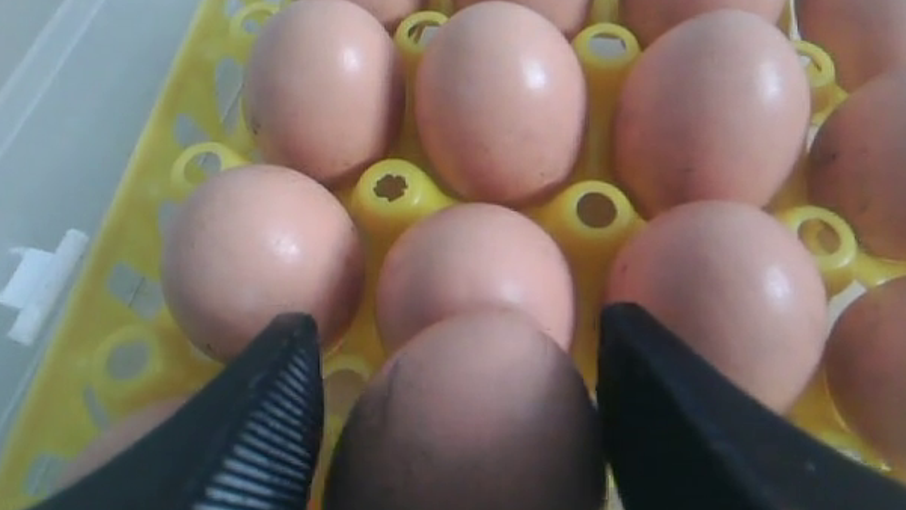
Query: What's the depth to the brown egg at (466, 441)? Round it. Tell me briefly.
Result: I'd say 4 inches.
